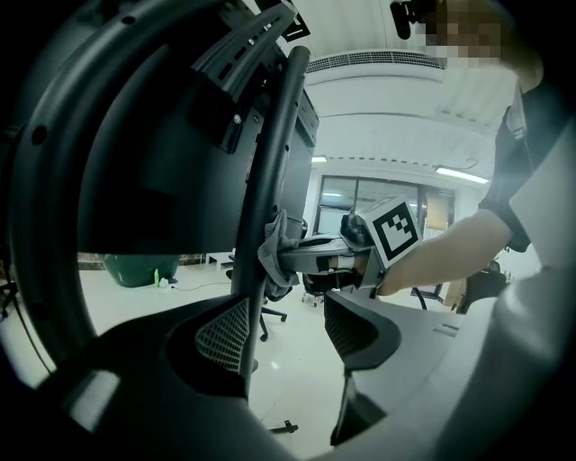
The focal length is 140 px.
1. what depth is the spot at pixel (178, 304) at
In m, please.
Approximately 1.143 m.
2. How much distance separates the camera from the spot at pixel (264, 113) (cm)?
Approximately 25.4 cm.
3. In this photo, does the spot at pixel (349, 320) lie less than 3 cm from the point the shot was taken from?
No.
